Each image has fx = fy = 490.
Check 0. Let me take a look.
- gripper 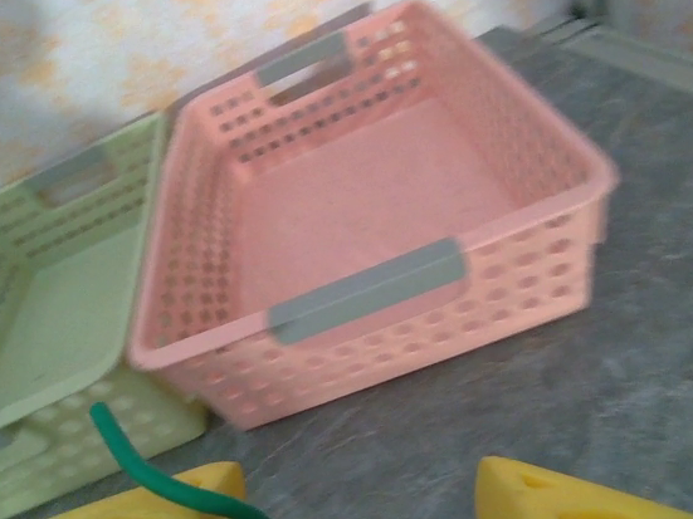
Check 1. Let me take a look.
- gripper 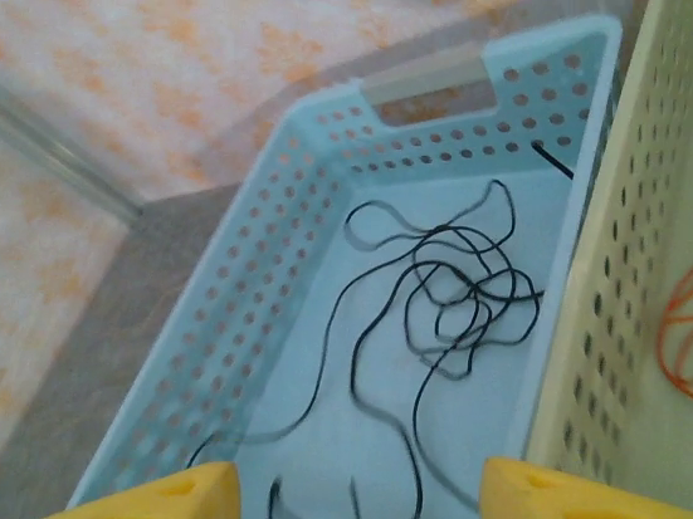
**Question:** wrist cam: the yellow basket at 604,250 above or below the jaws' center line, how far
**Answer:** Up by 1.4 centimetres.

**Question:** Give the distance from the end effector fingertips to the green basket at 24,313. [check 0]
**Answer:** 44.5 centimetres.

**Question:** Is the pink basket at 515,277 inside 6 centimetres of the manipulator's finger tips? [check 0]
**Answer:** No.

